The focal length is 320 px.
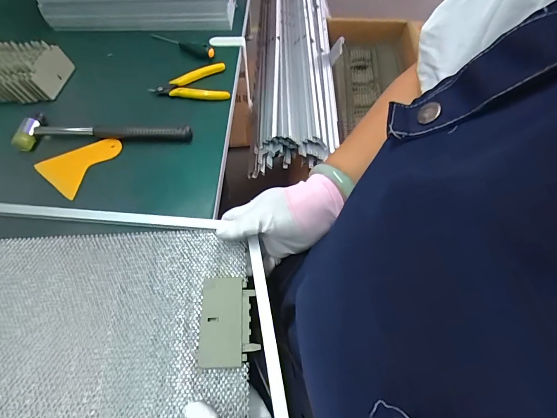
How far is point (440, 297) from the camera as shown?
0.17 metres

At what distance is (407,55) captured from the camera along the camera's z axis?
0.96 m

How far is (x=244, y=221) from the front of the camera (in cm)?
33.4

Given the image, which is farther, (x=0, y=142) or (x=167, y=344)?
(x=0, y=142)

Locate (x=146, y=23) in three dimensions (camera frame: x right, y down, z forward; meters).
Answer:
(-0.239, -0.334, 0.568)

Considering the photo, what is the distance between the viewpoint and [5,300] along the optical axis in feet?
1.05

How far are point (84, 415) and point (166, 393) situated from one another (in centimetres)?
7.2

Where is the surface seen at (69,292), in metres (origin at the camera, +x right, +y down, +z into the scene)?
(-0.222, 0.089, 0.330)

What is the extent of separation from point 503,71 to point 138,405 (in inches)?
13.96

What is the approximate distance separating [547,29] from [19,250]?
472mm

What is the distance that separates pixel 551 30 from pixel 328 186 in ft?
0.65

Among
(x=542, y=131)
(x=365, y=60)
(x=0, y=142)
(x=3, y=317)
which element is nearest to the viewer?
(x=542, y=131)

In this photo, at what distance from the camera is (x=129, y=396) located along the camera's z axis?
28.2 centimetres

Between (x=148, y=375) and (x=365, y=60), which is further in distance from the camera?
(x=365, y=60)

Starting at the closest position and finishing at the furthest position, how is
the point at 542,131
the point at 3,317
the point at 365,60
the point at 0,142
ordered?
the point at 542,131, the point at 3,317, the point at 0,142, the point at 365,60

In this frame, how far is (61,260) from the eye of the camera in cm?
34.4

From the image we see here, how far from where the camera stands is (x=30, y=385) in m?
0.28

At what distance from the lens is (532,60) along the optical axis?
0.16m

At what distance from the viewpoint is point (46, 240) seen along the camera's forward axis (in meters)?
0.35

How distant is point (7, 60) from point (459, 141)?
59.5 centimetres

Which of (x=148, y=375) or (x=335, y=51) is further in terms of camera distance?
(x=335, y=51)

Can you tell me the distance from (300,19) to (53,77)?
0.58 metres

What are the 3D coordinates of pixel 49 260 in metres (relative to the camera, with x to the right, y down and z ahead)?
(-0.254, 0.057, 0.343)
